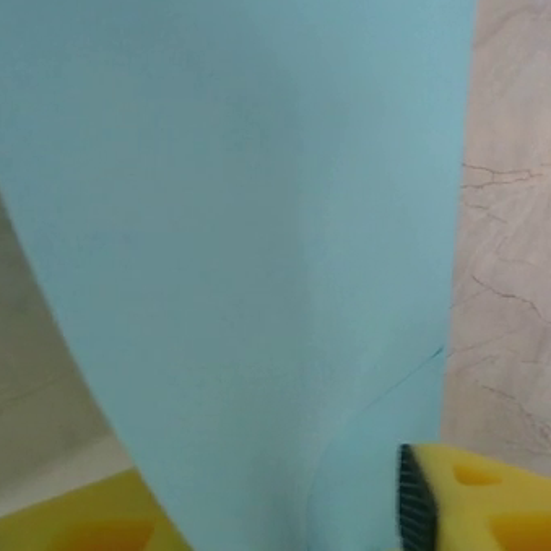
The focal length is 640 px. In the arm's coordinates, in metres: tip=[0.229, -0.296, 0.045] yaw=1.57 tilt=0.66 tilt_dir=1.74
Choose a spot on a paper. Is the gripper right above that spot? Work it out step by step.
Paper: pixel (228, 168)
Where the gripper would land: (222, 388)
Error right in the image ≈ 0.005 m
Error up in the image ≈ 0.039 m
Image right, in the arm's axes = (cos(yaw), sin(yaw)) = (cos(1.57), sin(1.57)) = (0.001, 1.000)
Image up, in the arm's axes = (-sin(yaw), cos(yaw)) = (-1.000, 0.001)
Move = error right · image right + error up · image up = 0.005 · (0.001, 1.000) + 0.039 · (-1.000, 0.001) = (-0.039, 0.005) m
New position = tip + move = (0.229, -0.296) + (-0.039, 0.005) = (0.190, -0.291) m
Length of the move = √((-0.039)² + 0.005²) = 0.039 m
Lined up (within 0.02 m)? 0.039 ≥ 0.02, so no
